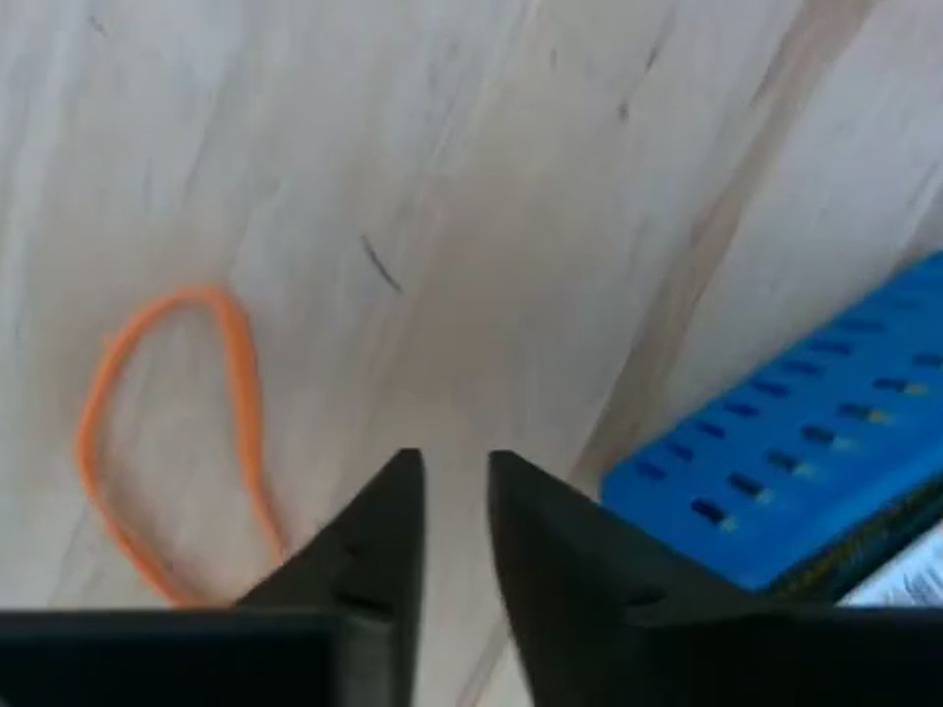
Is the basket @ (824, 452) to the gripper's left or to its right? From what I can see, right.
